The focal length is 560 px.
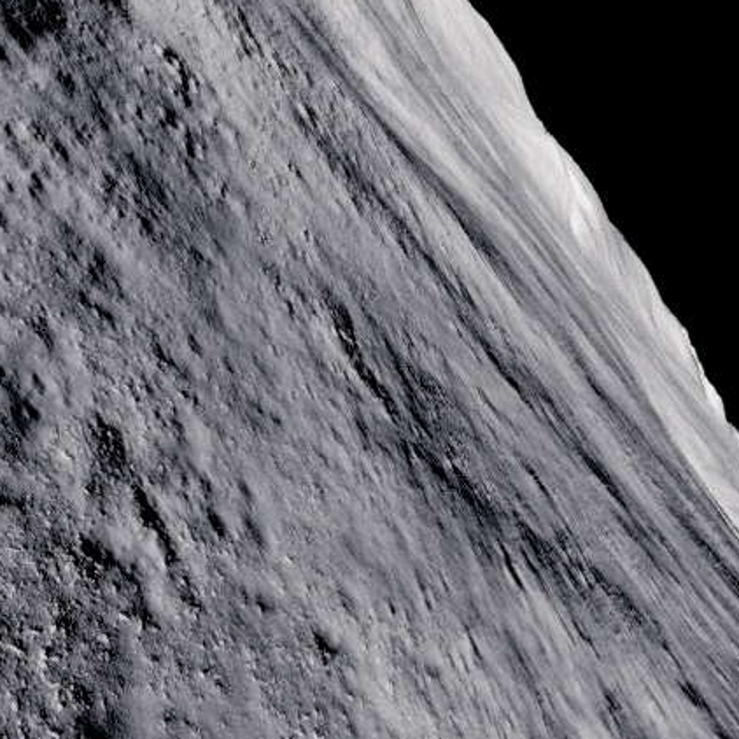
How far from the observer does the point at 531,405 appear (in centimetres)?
3069

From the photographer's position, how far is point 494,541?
16.8 meters

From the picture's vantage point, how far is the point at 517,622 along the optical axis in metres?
15.0

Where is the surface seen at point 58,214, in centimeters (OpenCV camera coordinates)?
(-609, -307, 1066)

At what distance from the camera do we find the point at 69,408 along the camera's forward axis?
844 cm

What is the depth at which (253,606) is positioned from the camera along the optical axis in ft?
29.3

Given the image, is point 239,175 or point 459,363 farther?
point 459,363

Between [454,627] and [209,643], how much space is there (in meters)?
6.40

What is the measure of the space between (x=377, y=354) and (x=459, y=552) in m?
6.73

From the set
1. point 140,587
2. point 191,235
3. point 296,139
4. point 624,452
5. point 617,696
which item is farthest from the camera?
point 624,452

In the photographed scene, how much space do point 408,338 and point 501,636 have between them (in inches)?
436

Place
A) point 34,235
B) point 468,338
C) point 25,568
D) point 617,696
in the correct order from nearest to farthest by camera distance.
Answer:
point 25,568 → point 34,235 → point 617,696 → point 468,338

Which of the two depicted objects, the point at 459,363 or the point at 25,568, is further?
the point at 459,363

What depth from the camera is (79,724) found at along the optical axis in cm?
625

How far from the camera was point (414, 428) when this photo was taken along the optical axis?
17234 mm

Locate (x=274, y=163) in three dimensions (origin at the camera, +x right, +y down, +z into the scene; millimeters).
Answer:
(-3700, -8033, 21116)

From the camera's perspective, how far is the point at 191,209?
14638 millimetres

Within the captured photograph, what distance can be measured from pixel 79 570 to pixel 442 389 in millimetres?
15687

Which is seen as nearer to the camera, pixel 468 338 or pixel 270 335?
pixel 270 335

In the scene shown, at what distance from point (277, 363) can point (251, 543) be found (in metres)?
5.12

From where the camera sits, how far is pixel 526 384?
1290 inches

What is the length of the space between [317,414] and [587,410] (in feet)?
115

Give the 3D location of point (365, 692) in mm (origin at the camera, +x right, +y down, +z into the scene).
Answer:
(-80, 5316, 9715)
